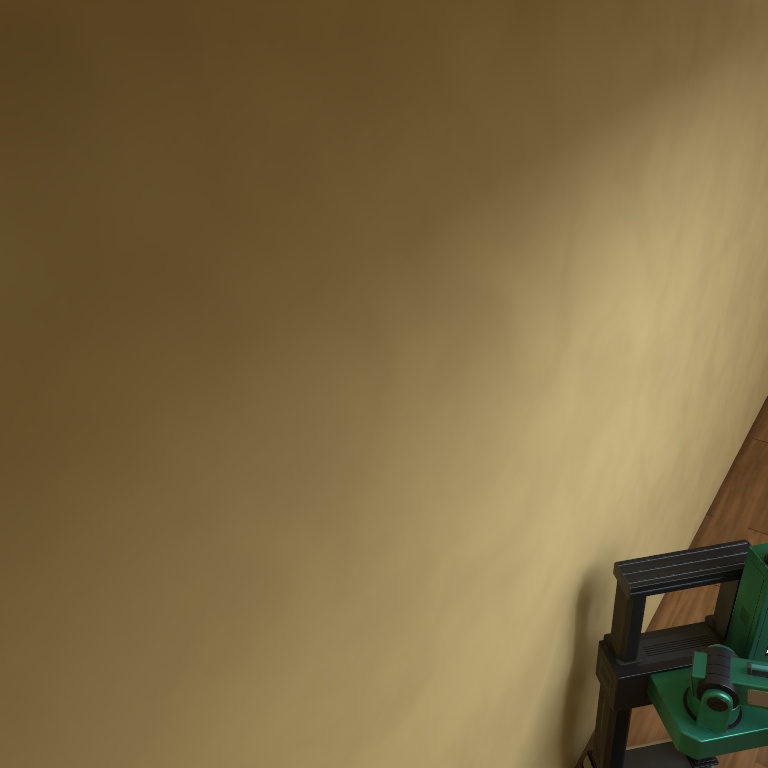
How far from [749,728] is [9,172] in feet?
7.725

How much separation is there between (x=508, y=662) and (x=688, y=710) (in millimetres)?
684

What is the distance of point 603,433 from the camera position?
6.802 feet

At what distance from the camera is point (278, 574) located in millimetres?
993

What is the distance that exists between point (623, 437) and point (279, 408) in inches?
63.52

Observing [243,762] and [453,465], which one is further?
[453,465]

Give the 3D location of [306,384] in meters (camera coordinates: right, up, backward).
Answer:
(-0.099, -0.001, -0.936)

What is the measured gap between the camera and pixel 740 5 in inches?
81.72

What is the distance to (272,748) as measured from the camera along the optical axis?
1094mm

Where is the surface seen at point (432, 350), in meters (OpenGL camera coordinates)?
(0.077, 0.053, -1.173)

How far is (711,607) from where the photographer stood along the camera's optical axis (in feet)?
11.781

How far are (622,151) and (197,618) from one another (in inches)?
52.04

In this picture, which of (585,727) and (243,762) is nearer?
(243,762)

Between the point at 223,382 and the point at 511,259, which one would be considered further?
the point at 511,259

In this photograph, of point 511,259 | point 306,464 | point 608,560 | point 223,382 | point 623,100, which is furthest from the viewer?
point 608,560

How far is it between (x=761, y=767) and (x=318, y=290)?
3032 millimetres

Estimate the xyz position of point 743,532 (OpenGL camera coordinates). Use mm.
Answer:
(1954, -807, -3996)

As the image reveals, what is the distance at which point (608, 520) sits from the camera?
2.376m

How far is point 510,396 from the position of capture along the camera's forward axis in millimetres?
1473

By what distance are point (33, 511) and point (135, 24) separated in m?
0.435

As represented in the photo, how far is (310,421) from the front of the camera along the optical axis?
37.89 inches

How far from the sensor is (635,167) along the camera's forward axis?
1719mm

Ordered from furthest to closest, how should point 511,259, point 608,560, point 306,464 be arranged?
point 608,560 → point 511,259 → point 306,464
